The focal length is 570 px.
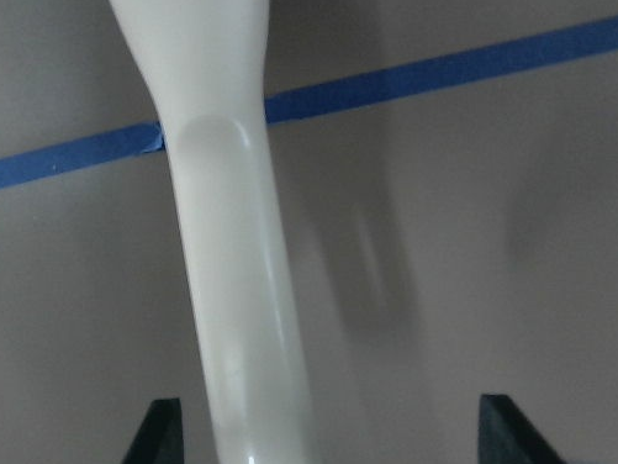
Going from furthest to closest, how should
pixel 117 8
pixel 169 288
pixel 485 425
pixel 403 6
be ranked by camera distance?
pixel 169 288 → pixel 403 6 → pixel 485 425 → pixel 117 8

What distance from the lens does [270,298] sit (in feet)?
0.423

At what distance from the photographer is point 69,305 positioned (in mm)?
212

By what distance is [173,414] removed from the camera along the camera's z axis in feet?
0.458

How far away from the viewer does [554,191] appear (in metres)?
0.194

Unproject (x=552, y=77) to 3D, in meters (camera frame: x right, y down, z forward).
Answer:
(0.075, -0.048, 0.180)

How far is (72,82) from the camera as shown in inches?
7.12

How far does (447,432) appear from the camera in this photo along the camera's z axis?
232 mm

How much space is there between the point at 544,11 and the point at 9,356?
225mm

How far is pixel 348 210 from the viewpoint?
19.7 cm

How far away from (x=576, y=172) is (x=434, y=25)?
68 mm

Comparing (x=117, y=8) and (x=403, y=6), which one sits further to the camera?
(x=403, y=6)

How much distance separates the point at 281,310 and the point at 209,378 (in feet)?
0.077

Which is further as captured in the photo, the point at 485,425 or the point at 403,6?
the point at 403,6

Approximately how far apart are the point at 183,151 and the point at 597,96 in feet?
0.438

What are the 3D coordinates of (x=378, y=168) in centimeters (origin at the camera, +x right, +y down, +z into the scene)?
(2.3, -2.1, 19.1)

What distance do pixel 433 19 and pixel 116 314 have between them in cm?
15.1

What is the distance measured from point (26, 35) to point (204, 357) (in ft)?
0.392

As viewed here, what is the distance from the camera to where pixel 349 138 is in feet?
0.615

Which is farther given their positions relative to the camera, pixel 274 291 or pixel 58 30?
pixel 58 30

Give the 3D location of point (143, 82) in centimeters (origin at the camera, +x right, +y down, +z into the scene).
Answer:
(-5.3, -4.8, 18.1)

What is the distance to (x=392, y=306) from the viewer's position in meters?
0.211

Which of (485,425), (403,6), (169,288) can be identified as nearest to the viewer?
(485,425)
